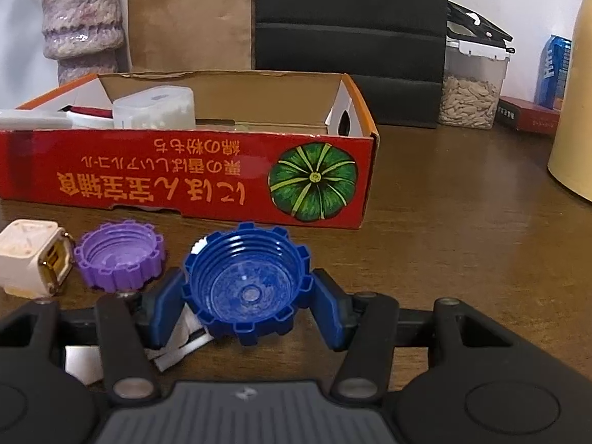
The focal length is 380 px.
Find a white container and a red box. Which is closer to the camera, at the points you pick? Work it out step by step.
White container: pixel (165, 107), depth ≈ 26.7 cm
Red box: pixel (281, 146), depth ≈ 24.0 cm
Comparison: 24.0 < 26.7
Closer: red box
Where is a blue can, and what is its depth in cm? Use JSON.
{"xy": [557, 49], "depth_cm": 45.0}
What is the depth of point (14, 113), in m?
0.251
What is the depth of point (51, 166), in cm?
27.6
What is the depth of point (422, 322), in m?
0.090
